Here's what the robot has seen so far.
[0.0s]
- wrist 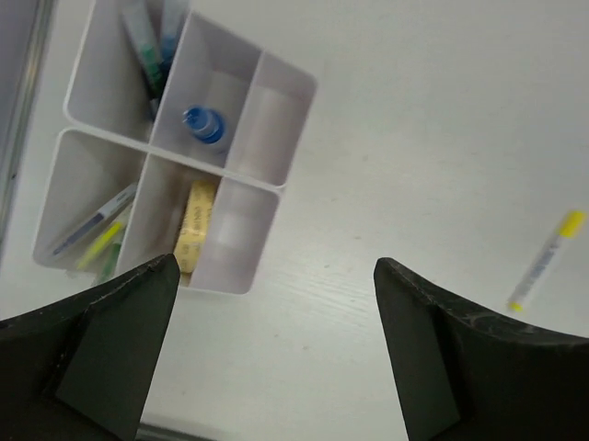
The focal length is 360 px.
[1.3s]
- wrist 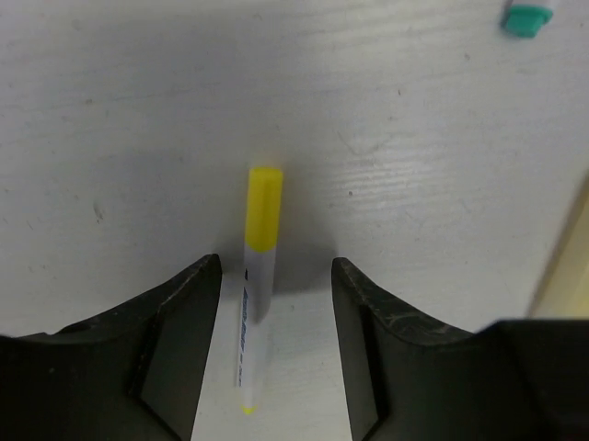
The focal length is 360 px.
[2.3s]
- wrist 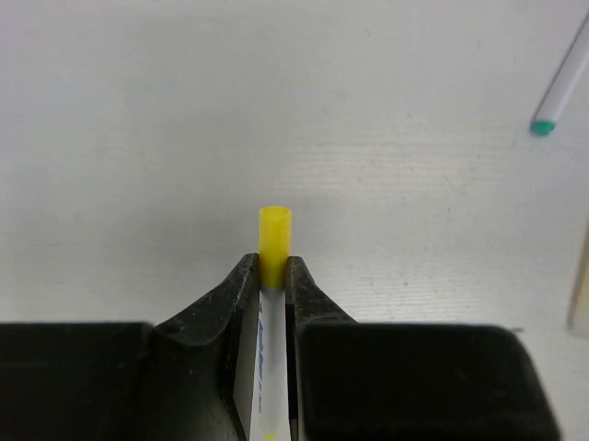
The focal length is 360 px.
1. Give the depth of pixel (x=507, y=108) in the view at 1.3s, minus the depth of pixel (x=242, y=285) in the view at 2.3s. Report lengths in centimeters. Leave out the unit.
2.3
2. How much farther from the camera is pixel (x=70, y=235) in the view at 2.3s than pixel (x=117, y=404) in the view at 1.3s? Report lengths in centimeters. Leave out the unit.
19.4
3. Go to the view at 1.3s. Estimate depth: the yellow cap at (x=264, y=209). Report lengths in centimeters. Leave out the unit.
13.6
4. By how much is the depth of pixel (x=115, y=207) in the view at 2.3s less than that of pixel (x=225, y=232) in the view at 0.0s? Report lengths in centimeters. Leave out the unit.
11.1
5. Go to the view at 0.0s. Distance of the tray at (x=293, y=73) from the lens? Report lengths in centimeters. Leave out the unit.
28.2
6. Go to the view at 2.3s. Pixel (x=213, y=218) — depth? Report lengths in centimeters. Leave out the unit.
25.1
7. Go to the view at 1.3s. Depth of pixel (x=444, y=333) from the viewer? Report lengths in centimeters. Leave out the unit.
7.2
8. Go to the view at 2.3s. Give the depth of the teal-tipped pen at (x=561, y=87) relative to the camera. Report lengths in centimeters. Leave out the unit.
22.9
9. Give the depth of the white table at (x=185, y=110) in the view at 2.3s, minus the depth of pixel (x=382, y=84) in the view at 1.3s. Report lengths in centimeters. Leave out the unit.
12.0
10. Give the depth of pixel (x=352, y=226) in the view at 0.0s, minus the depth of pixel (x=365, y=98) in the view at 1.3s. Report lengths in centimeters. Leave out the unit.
24.5
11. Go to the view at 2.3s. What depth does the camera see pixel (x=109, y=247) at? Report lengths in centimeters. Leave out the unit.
25.8
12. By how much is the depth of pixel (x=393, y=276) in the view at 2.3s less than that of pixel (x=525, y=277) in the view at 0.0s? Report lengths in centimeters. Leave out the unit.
14.0
